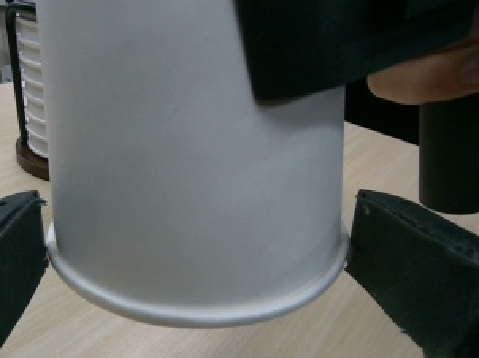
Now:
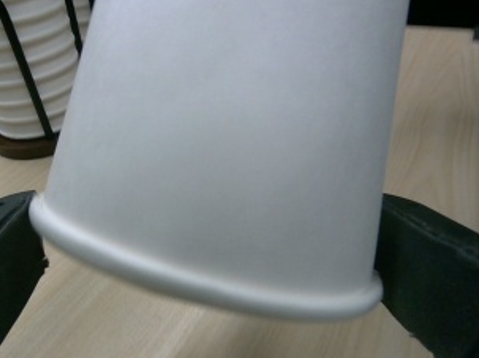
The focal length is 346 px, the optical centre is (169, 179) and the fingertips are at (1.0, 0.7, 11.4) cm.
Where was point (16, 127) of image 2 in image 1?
[45, 146]
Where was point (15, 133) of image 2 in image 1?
[43, 152]
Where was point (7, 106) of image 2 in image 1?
[42, 124]
